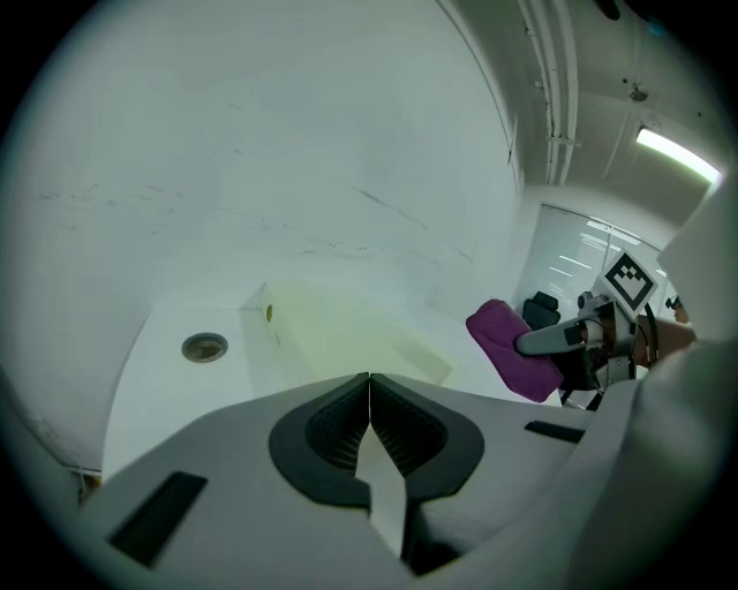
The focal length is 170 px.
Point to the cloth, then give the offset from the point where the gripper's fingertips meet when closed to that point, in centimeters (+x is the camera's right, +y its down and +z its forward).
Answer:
[509,347], offset (16.4, 1.4, 6.8)

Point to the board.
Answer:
(345, 334)

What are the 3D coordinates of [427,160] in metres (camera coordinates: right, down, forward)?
(0.188, -0.442, 0.481)

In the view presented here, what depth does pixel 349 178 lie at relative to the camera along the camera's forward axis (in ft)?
1.154

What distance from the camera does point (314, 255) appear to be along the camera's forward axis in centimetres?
37.3

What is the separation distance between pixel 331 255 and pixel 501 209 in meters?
1.672

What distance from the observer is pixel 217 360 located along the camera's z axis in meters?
0.183

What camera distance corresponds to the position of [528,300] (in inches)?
77.14

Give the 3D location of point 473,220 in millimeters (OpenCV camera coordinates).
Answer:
(605, -430, 896)

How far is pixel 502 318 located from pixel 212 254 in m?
0.461

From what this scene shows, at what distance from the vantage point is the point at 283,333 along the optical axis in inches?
9.30

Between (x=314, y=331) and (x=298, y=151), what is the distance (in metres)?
0.332

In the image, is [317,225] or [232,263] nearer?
[232,263]

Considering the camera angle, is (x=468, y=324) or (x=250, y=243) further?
(x=250, y=243)

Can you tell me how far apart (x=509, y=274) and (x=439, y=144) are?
8.513 ft

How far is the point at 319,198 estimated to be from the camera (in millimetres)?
330

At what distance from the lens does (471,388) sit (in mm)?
291

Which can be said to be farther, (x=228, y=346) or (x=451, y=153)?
(x=451, y=153)

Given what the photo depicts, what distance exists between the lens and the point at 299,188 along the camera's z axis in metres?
0.295
